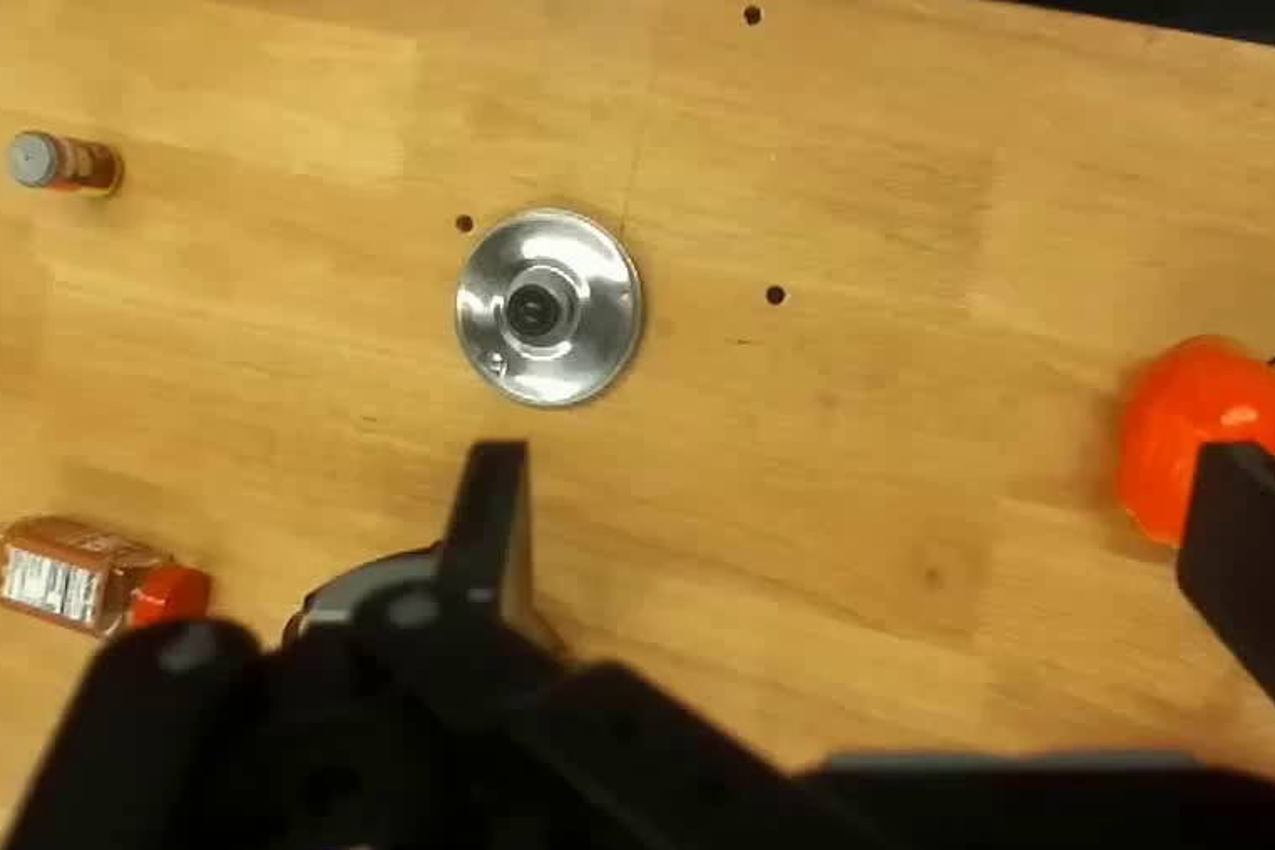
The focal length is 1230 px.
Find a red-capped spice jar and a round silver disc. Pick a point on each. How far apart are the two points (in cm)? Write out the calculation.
Red-capped spice jar: at (76, 576), depth ≈ 62.0 cm
Round silver disc: at (551, 295), depth ≈ 58.0 cm
Offset across the image ≈ 28.1 cm
Depth offset = 62.0 - 58.0 = 4.0 cm
Straight-line distance = sqrt(offset across the image^2 + depth offset^2) = sqrt(28.1^2 + 4.0^2) = 28.4 cm
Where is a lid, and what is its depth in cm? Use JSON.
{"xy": [179, 588], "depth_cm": 62.6}
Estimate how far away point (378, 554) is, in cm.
63.4
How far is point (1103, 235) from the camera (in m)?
0.551
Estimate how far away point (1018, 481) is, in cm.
56.5
